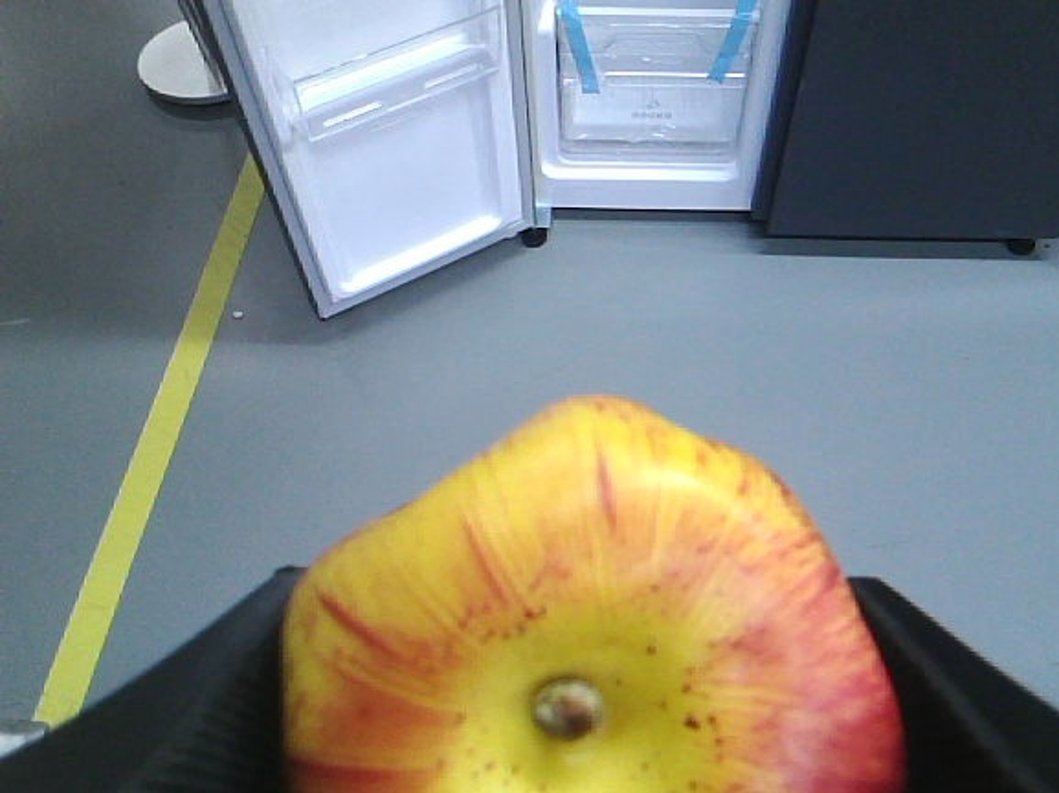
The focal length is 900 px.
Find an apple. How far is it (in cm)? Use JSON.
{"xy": [590, 665], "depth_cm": 9.6}
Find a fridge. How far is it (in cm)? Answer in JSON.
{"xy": [423, 133], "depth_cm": 123.3}
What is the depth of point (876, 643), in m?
0.102
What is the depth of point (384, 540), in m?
0.099
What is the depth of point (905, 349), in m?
1.393
